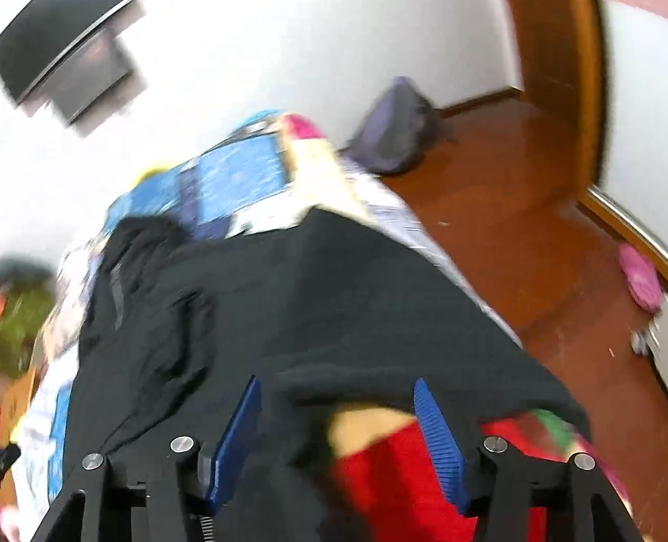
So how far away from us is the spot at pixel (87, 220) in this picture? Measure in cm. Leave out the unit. 129.4
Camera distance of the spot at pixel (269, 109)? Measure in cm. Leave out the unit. 134.7
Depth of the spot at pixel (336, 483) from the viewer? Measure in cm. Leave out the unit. 16.1
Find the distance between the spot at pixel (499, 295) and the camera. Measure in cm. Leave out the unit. 83.6
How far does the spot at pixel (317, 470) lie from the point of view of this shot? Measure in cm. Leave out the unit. 17.1
